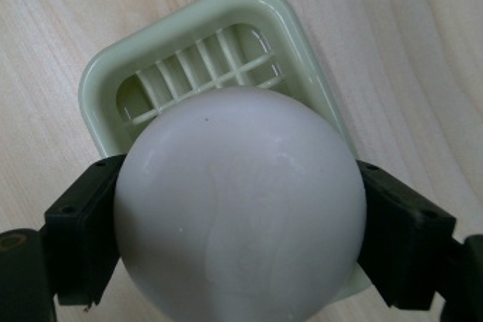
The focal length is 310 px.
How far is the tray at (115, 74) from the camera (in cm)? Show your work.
True size ≈ 8.2 cm
Edge pixels: (87, 69), (320, 70)
Apparent size = sqrt((320 - 87)^2 + (70 - 69)^2) = 233 px
Depth = focal length * true size / apparent size = 310 * 8.2 / 233 = 10.9 cm
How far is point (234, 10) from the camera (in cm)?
10.6
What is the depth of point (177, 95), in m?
0.13
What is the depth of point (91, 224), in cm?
6.8
